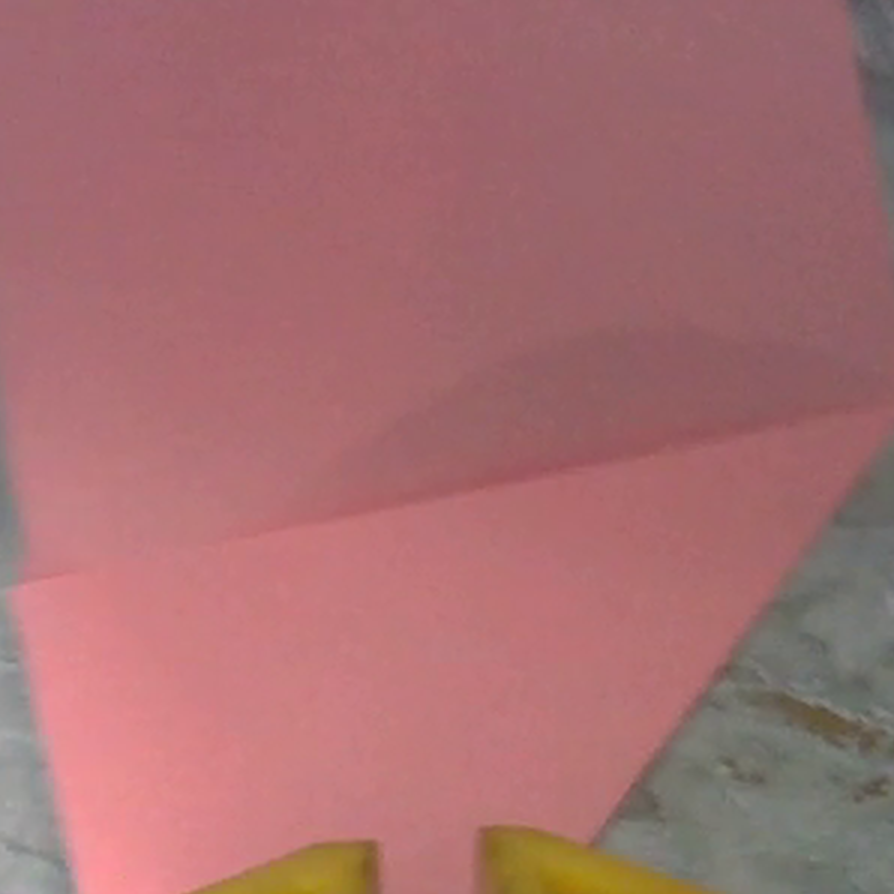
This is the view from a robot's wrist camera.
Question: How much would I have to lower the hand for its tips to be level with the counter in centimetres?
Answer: About 3.5 centimeters.

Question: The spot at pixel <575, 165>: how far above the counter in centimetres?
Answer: About 0.0 centimeters.

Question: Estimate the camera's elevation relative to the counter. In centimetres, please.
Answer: About 12.4 centimeters.

